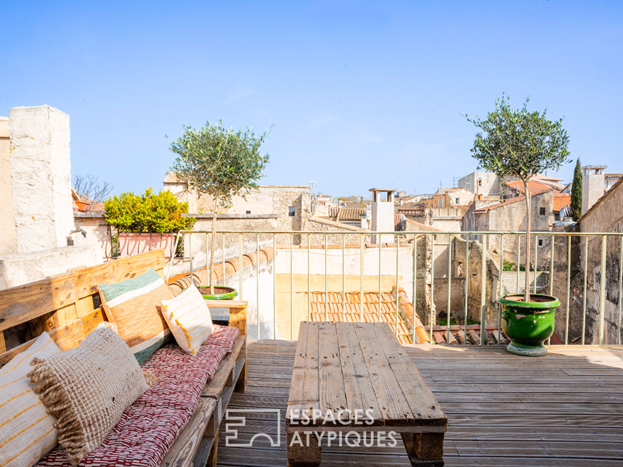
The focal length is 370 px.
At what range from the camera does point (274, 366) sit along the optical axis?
9.46ft

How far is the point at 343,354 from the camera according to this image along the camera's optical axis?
1.91 meters

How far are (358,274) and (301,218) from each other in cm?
1144

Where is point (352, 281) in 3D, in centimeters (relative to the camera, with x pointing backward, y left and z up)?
(-786, -87, -101)

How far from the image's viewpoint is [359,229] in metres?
18.0

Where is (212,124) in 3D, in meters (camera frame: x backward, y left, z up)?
(-4.77, 1.27, 1.40)

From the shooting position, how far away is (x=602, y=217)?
5.14m

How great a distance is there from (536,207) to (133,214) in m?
22.1

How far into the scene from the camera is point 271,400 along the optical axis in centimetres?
236

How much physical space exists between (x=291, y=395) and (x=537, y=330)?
2559mm

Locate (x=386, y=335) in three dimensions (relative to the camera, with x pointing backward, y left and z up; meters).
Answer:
(-2.22, -0.44, -0.61)

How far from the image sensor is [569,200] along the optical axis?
23456 mm

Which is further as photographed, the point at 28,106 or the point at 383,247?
the point at 383,247

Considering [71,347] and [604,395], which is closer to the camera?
[71,347]

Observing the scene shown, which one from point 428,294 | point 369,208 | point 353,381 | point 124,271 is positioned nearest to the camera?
point 353,381

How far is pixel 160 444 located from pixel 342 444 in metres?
1.09

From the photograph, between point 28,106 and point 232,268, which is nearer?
point 28,106

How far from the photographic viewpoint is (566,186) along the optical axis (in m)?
26.2

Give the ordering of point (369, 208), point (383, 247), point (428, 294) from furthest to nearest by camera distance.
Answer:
point (369, 208) > point (428, 294) > point (383, 247)

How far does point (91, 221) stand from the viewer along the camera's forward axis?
8757mm

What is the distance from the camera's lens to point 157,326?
2094mm

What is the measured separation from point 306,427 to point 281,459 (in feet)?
2.32

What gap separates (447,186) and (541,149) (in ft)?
145
